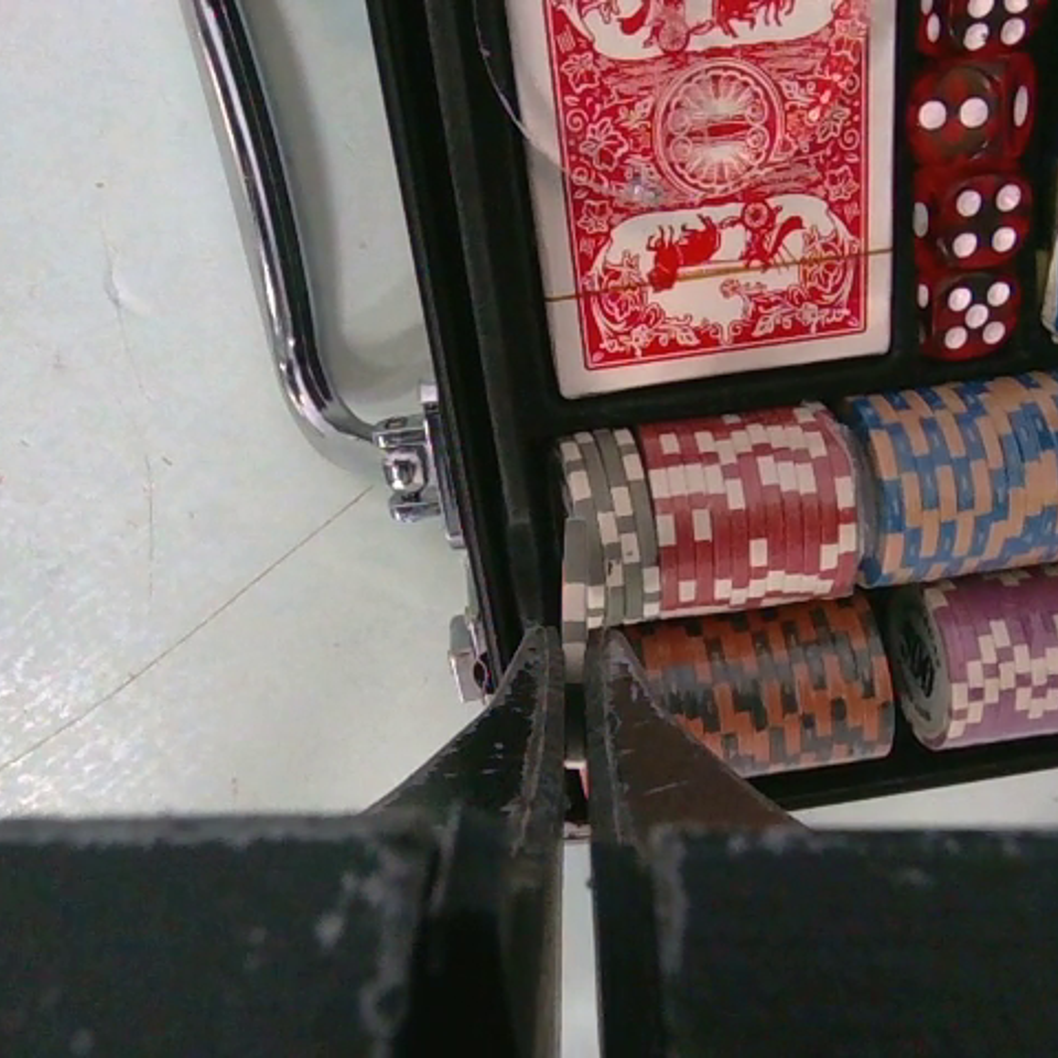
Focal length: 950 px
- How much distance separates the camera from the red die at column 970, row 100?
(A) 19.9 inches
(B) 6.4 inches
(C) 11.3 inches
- B
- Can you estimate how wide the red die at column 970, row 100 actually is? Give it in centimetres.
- 2.2 centimetres
